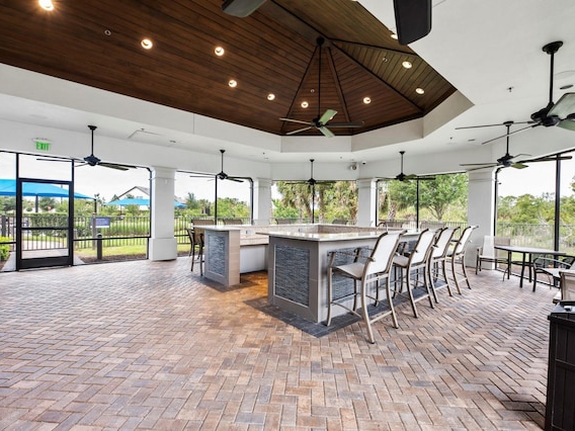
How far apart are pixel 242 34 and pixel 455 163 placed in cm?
634

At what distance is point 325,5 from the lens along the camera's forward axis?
4179mm

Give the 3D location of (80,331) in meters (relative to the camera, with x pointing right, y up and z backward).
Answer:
(-2.26, -1.27, -3.05)

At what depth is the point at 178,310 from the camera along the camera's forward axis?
372 cm

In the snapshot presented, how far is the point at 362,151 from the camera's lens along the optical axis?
8000 millimetres

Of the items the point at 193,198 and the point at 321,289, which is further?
the point at 193,198

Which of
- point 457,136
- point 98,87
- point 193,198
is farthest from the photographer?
point 193,198

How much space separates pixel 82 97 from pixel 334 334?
566 cm

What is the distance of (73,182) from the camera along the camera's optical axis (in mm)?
6613

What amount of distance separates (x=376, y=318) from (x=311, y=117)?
6.10 m

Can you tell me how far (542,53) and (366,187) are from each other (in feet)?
22.0

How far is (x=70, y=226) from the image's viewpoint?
6559mm

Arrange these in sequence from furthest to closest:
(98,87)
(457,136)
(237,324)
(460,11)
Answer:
(457,136) → (98,87) → (237,324) → (460,11)

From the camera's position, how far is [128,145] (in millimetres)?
7082

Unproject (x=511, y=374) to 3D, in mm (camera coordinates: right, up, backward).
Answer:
(1852, -1316, -2303)

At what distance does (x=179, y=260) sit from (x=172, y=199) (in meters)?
1.72

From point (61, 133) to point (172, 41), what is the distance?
3607 mm

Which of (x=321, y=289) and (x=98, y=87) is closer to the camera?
(x=321, y=289)

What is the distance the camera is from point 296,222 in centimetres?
897

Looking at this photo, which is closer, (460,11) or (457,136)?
(460,11)

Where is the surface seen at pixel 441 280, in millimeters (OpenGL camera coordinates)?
(3089, -1305, -5578)

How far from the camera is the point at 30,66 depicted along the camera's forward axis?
444 centimetres

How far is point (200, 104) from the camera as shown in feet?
20.7
